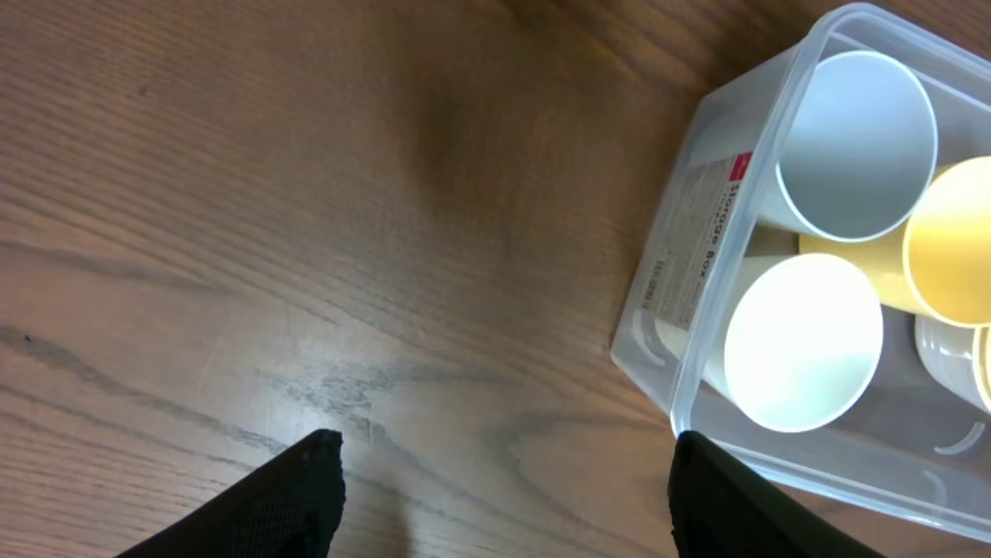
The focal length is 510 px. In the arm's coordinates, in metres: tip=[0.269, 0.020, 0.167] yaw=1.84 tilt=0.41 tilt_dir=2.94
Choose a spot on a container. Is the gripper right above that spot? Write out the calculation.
Container: at (895, 459)
Going straight down, the gripper lands at: (432, 312)
Error right in the image ≈ 0.307 m
Error up in the image ≈ -0.104 m
Image right, in the arm's axes = (cos(yaw), sin(yaw)) = (cos(1.84), sin(1.84)) = (-0.266, 0.964)
Image up, in the arm's axes = (-sin(yaw), cos(yaw)) = (-0.964, -0.266)
Move = error right · image right + error up · image up = 0.307 · (-0.266, 0.964) + (-0.104) · (-0.964, -0.266) = (0.019, 0.324) m
New position = tip + move = (0.269, 0.020) + (0.019, 0.324) = (0.288, 0.344) m
Length of the move = √(0.019² + 0.324²) = 0.325 m
Lined up (within 0.02 m)? 0.325 ≥ 0.02, so no
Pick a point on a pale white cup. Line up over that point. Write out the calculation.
Pale white cup: at (796, 347)
Going straight down, the gripper lands at: (432, 312)
Error right in the image ≈ 0.150 m
Error up in the image ≈ -0.004 m
Image right, in the arm's axes = (cos(yaw), sin(yaw)) = (cos(1.84), sin(1.84)) = (-0.266, 0.964)
Image up, in the arm's axes = (-sin(yaw), cos(yaw)) = (-0.964, -0.266)
Move = error right · image right + error up · image up = 0.150 · (-0.266, 0.964) + (-0.004) · (-0.964, -0.266) = (-0.036, 0.146) m
New position = tip + move = (0.269, 0.020) + (-0.036, 0.146) = (0.233, 0.166) m
Length of the move = √((-0.036)² + 0.146²) = 0.150 m
Lined up before the move (within 0.02 m)? 0.150 ≥ 0.02, so no
